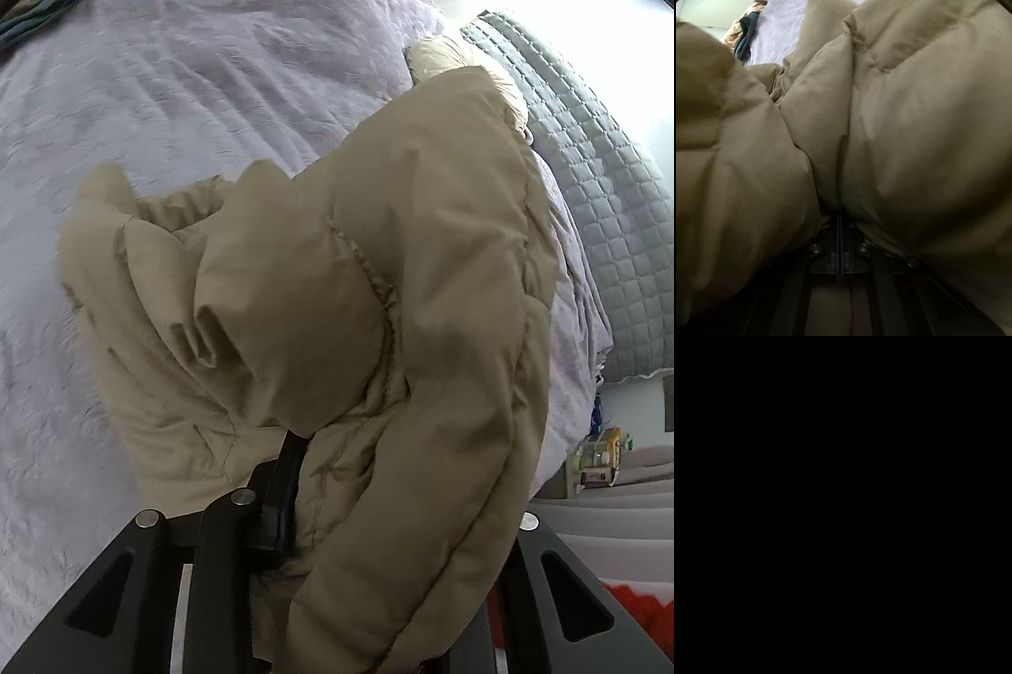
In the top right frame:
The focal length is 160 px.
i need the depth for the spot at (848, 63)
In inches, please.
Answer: Approx. 3 inches.
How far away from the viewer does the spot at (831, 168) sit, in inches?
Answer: Approx. 3 inches.
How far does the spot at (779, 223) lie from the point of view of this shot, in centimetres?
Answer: Approx. 6 centimetres.
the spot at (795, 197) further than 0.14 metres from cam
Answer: No.
